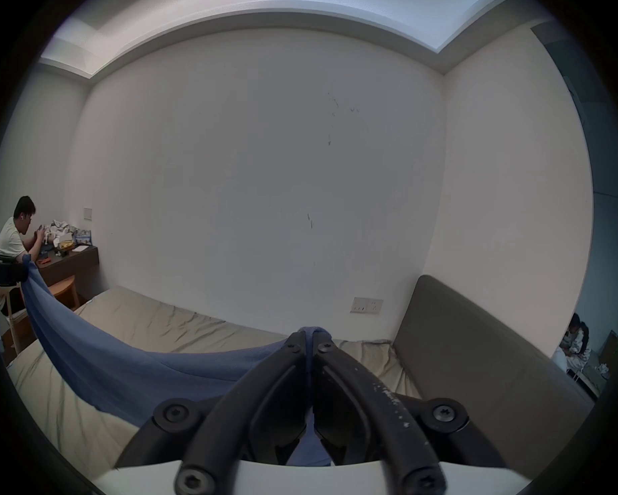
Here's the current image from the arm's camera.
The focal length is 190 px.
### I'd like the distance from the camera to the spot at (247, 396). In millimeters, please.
50 mm

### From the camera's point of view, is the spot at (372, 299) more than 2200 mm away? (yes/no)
no

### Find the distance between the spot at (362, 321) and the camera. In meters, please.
1.008 m

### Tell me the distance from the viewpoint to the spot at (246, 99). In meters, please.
0.743 m

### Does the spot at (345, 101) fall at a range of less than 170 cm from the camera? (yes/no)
yes

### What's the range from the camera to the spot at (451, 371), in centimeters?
49.9 cm

